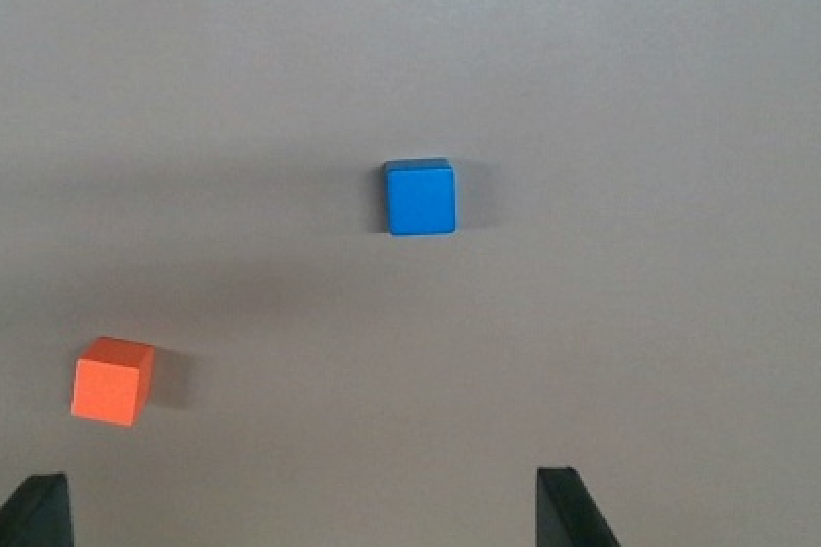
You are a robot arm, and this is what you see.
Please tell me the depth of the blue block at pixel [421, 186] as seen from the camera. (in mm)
581 millimeters
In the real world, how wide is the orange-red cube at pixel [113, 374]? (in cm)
6 centimeters
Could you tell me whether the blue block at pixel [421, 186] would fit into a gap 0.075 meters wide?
yes
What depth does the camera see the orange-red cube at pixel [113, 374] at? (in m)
0.62 meters
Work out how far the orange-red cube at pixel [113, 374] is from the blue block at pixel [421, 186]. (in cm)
28 centimeters
